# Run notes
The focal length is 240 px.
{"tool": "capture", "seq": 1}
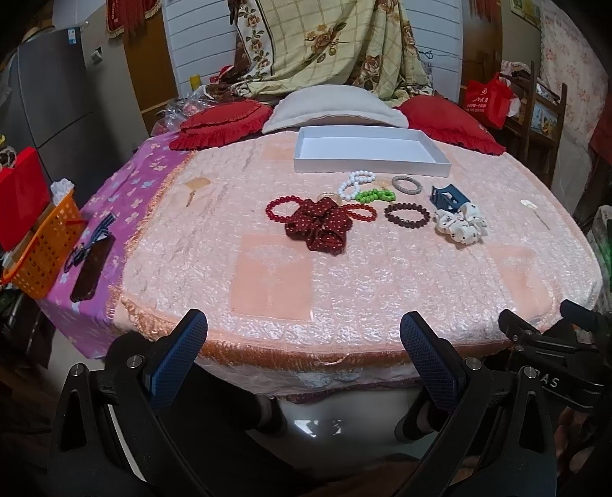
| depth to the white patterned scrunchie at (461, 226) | 28 cm |
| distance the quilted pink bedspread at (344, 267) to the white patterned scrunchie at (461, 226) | 18 cm |
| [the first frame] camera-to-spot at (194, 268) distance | 31 cm |
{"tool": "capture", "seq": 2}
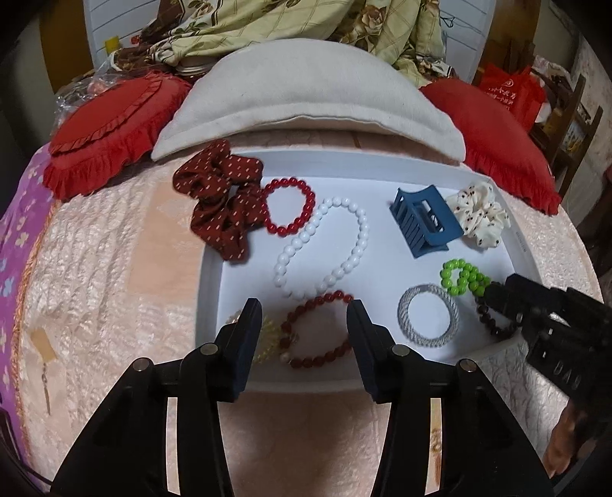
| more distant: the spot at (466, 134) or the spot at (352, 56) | The spot at (466, 134) |
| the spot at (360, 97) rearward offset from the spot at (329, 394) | 9 cm |
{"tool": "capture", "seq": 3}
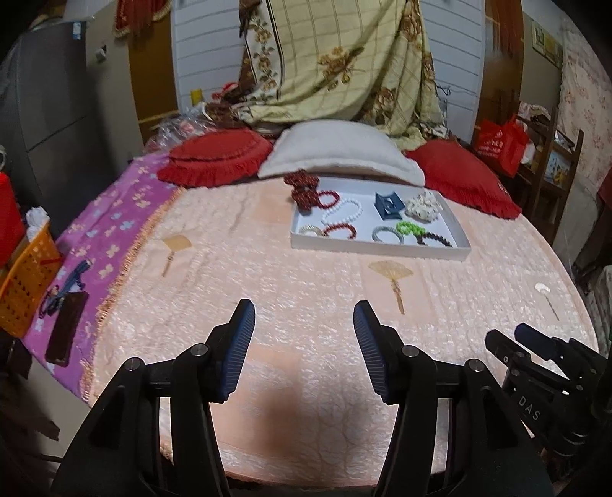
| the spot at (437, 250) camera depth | 37 cm |
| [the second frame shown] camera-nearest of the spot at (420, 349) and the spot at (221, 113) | The spot at (420, 349) |
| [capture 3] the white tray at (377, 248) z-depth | 38 cm |
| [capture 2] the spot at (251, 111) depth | 23 cm |
